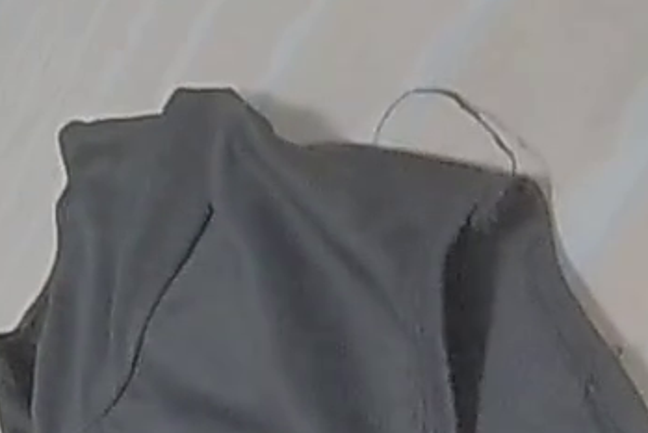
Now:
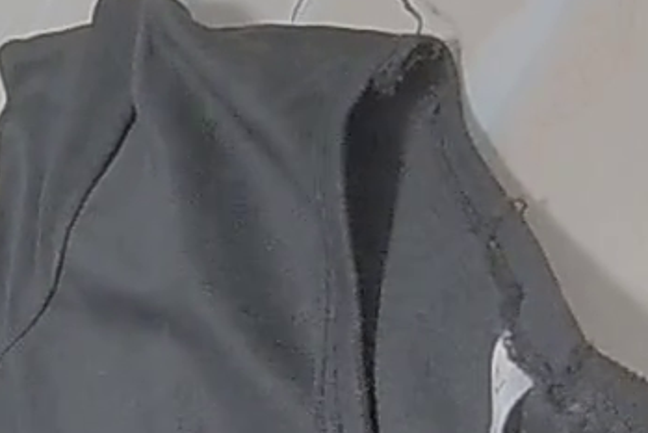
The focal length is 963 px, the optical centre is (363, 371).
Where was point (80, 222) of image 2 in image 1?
[156, 317]
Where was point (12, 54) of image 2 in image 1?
[74, 136]
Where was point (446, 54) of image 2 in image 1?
[537, 193]
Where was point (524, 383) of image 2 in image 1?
out of view
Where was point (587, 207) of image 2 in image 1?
out of view
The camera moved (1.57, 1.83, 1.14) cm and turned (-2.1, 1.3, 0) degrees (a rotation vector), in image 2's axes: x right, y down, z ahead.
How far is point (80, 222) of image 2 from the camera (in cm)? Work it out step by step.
Same point in image 1: (156, 317)
Lens distortion: too large to triangulate
Depth ≈ 29.8 cm
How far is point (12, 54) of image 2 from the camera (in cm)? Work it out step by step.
Same point in image 1: (74, 136)
Lens distortion: too large to triangulate
Depth ≈ 40.0 cm
